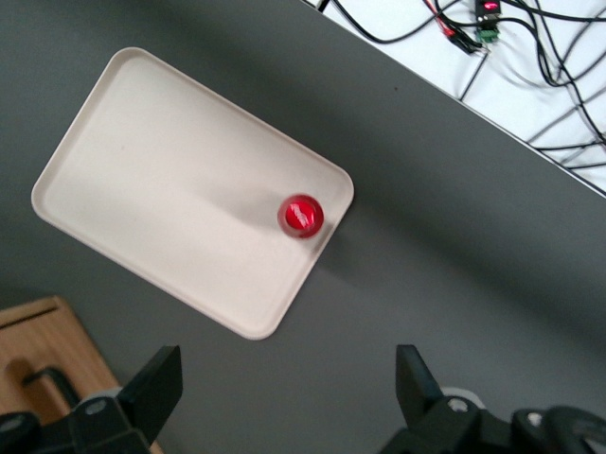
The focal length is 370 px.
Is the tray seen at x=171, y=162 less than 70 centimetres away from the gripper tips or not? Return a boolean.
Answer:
true
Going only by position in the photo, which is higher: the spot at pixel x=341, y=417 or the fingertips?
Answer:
the fingertips
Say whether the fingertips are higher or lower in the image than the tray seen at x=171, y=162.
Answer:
lower
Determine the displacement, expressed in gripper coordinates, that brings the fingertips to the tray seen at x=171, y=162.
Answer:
left 18.1 centimetres, then up 9.8 centimetres, then forward 36.6 centimetres
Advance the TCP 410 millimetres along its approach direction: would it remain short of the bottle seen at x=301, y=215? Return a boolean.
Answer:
false
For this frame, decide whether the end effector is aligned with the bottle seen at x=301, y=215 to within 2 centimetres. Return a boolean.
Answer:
false
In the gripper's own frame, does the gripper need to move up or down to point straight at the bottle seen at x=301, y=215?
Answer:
up
